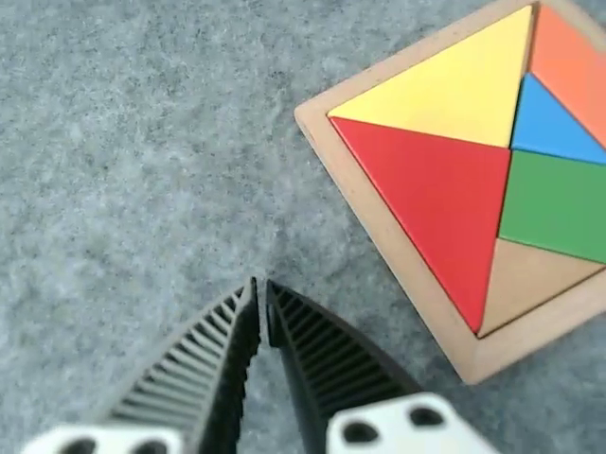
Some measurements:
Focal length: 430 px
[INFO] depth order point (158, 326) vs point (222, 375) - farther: point (158, 326)
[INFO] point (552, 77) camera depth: 165 millimetres
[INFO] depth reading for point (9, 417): 159 millimetres
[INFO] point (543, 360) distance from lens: 142 millimetres
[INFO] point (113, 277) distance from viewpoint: 172 millimetres
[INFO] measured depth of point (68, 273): 175 millimetres
